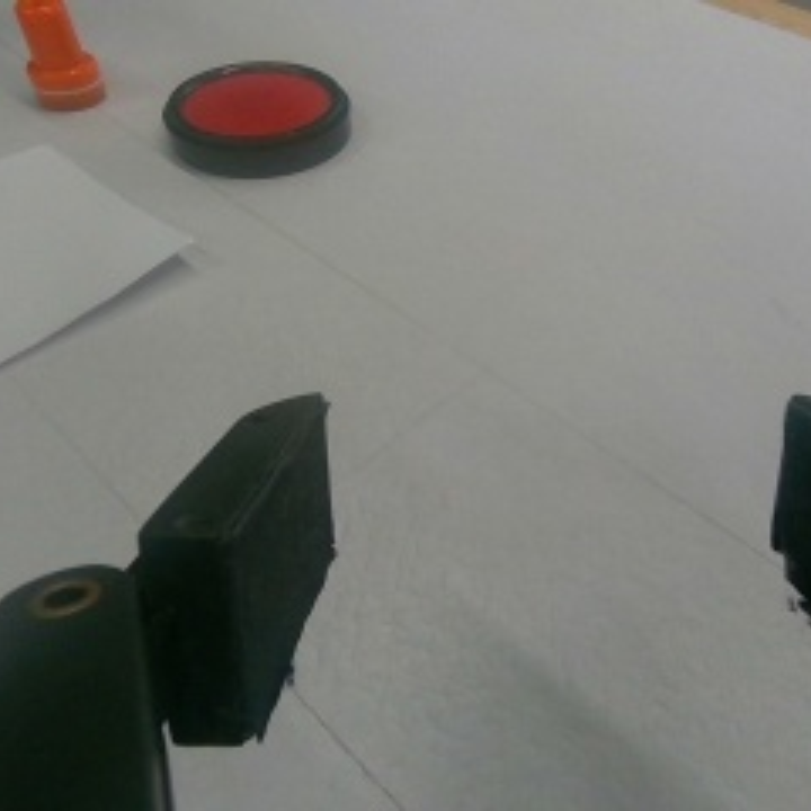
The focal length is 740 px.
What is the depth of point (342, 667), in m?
0.146
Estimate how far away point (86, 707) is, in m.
0.052
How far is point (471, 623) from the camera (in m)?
0.153
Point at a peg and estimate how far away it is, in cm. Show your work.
Pixel: (59, 55)
Endpoints: (28, 59), (84, 47)
Apparent size = √((84 - 28)² + (59 - 47)²) = 57 px
True size ≈ 2.1 cm
Distance from the camera = focal length · true size / apparent size = 740 · 2.1 / 57 = 27.3 cm
